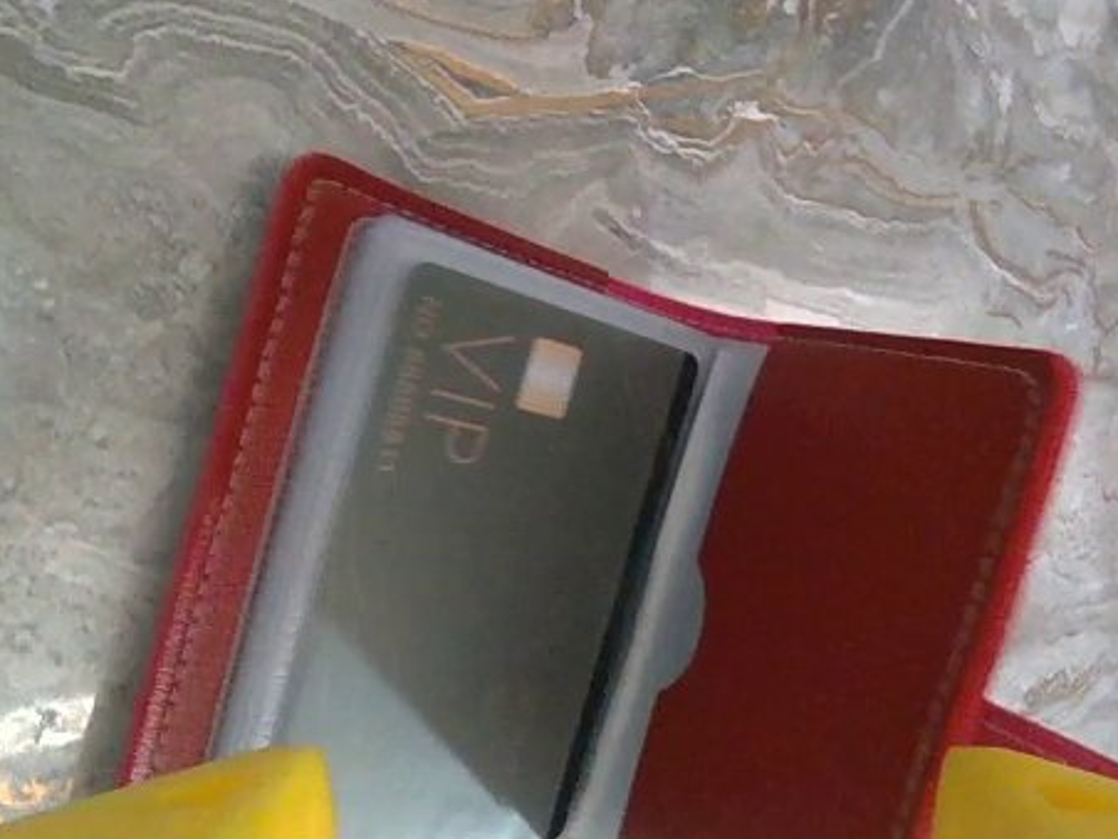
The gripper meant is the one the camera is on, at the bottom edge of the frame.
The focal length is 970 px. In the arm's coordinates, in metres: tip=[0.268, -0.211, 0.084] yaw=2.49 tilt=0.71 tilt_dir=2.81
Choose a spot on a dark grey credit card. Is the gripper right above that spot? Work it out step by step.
Dark grey credit card: pixel (486, 560)
Going straight down, the gripper lands at: (381, 615)
Gap right in the picture ≈ 0.016 m
Gap up in the picture ≈ 0.004 m
Picture right, in the arm's axes = (cos(yaw), sin(yaw)) = (cos(2.49), sin(2.49)) = (-0.795, 0.606)
Picture up, in the arm's axes = (-sin(yaw), cos(yaw)) = (-0.606, -0.795)
Move = gap right × picture right + gap up × picture up = 0.016 × (-0.795, 0.606) + 0.004 × (-0.606, -0.795) = (-0.015, 0.007) m
Target = tip + move = (0.268, -0.211) + (-0.015, 0.007) = (0.253, -0.204) m
Length of the move = √((-0.015)² + 0.007²) = 0.017 m
Lined up (within 0.02 m)? 0.017 < 0.02, so yes
